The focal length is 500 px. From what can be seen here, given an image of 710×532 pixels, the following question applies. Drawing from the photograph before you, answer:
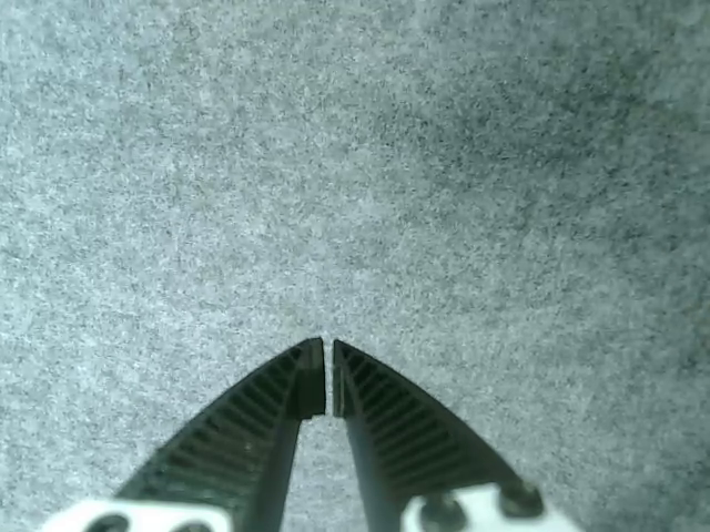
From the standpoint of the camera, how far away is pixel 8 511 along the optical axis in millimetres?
260

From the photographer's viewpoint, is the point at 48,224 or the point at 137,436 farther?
the point at 137,436

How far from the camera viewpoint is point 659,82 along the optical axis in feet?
0.614

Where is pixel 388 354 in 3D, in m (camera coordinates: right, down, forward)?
(0.016, 0.039, 0.225)

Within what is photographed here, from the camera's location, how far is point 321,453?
0.240 m

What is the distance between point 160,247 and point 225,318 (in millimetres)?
42

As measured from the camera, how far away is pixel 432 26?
0.616ft

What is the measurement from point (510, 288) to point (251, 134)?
12.6cm

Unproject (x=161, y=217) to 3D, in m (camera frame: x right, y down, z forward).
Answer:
(-0.083, -0.021, 0.216)

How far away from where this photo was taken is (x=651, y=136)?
7.59 inches

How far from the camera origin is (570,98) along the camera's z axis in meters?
0.191

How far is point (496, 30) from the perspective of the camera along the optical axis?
0.612ft

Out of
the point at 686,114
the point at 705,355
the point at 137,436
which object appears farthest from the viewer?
the point at 137,436

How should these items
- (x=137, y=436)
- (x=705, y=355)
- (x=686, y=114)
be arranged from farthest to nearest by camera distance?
(x=137, y=436), (x=705, y=355), (x=686, y=114)

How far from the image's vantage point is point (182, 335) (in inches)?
9.05

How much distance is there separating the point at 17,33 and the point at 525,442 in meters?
0.276

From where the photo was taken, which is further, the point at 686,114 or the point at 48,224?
the point at 48,224

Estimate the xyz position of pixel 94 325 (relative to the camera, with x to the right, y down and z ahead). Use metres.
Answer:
(-0.119, 0.027, 0.232)

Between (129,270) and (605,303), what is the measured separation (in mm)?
206

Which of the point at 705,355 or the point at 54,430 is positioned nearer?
the point at 705,355

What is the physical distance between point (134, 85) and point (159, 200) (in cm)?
4.6

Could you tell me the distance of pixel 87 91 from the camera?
204mm

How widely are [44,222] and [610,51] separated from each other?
0.240 m
